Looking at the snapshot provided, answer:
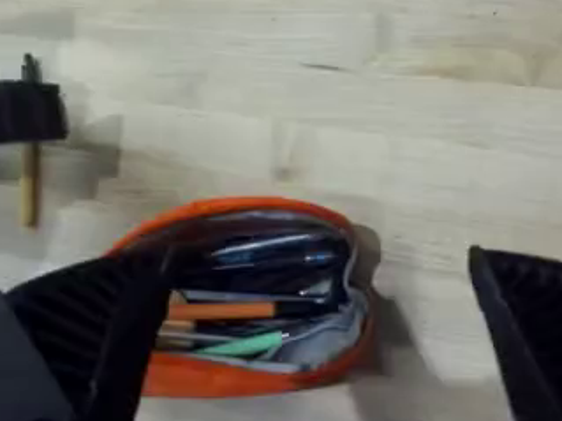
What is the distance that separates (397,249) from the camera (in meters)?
0.426

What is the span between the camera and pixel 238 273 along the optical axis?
1.394 ft

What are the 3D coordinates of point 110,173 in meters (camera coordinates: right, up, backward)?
(-0.132, 0.029, -0.509)

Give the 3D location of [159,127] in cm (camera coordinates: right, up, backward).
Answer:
(-9.3, 6.4, -50.4)

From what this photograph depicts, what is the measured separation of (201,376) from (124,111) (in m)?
0.243

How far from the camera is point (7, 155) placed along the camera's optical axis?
0.544m

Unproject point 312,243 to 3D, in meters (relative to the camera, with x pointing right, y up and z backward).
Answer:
(0.020, -0.021, -0.407)

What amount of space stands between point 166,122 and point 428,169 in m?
0.206

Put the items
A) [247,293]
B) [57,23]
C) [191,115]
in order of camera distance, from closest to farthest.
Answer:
[247,293] → [191,115] → [57,23]

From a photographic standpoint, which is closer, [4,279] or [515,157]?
[515,157]

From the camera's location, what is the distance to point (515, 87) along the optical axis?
424 millimetres

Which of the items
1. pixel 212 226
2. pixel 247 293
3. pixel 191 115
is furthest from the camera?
pixel 191 115

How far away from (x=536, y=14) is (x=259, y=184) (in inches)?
8.85

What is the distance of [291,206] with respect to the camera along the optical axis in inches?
14.35

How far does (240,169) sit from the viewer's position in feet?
1.557

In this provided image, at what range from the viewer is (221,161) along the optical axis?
0.481m

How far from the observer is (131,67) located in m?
0.525

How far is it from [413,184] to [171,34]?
23.2 centimetres

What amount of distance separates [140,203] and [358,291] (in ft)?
0.636

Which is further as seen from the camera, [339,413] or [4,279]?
[4,279]

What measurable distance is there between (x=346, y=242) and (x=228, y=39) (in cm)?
20.4

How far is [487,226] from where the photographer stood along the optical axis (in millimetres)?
411
